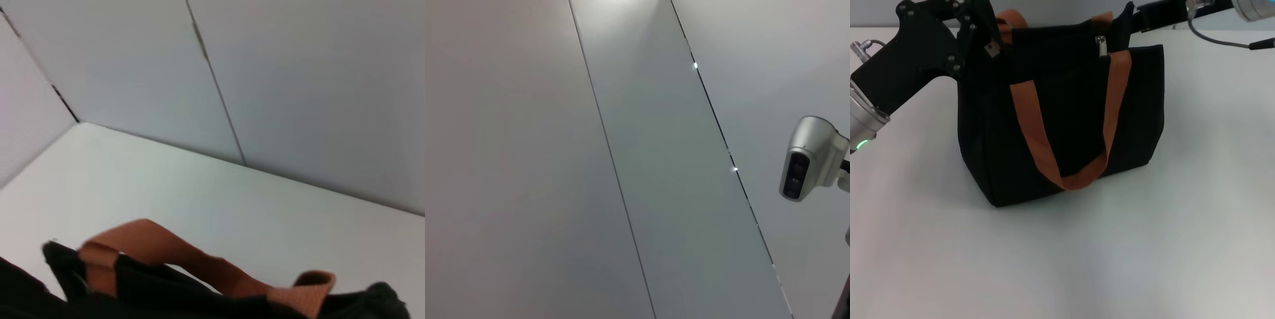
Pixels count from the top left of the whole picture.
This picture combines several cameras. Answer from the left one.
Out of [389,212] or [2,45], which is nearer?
[389,212]

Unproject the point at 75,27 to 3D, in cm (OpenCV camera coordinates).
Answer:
(-19.6, -18.4, 56.0)

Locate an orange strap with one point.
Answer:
[153, 242]

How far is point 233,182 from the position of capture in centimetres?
54.7

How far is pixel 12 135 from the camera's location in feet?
2.350

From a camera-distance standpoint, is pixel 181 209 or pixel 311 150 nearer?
pixel 311 150

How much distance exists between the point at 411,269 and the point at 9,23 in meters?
0.683

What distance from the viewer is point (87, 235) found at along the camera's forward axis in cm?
56.1

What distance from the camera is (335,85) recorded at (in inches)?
15.07

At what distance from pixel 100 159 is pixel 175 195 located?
0.619 feet

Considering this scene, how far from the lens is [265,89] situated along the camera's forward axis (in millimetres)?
441

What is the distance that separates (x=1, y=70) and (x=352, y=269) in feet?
2.039

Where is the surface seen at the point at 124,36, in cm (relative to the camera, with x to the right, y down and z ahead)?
(-11.7, -15.7, 51.3)

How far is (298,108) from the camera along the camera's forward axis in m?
0.434

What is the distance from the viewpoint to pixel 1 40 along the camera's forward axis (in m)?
0.665

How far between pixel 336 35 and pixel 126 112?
40.7 centimetres

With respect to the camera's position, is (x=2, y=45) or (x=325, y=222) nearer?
(x=325, y=222)

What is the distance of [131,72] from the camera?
0.563 m
